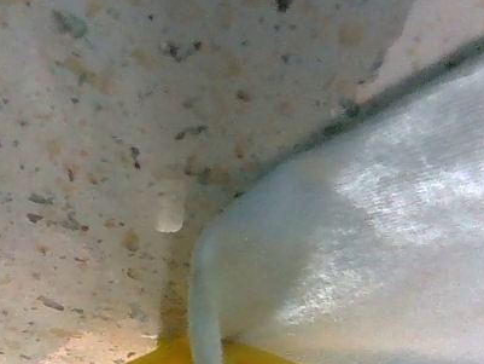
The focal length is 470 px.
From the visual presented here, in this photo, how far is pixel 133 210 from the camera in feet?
0.213

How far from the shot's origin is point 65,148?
0.057 meters

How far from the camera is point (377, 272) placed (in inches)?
2.91

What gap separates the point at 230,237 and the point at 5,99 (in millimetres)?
34

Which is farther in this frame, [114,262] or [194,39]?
[114,262]

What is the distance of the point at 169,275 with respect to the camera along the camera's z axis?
75 mm

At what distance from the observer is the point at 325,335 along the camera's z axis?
0.278 feet

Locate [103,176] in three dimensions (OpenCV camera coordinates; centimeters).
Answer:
(-1.8, -0.1, 6.1)

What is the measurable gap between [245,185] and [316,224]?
0.012 meters

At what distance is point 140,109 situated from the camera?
54mm

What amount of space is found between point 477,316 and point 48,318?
7.6cm

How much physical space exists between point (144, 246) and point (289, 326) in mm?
30

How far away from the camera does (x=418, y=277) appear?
75 mm

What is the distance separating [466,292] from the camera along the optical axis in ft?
0.258

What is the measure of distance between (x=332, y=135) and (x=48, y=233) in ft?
0.140

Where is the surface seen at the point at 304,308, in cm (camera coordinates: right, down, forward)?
(1.0, 2.1, 7.9)

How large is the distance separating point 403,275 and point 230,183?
0.106 ft

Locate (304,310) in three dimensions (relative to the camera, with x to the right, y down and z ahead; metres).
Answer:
(0.010, 0.021, 0.079)

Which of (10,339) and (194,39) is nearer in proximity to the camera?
(194,39)

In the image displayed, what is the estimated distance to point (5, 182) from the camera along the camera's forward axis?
0.198 ft
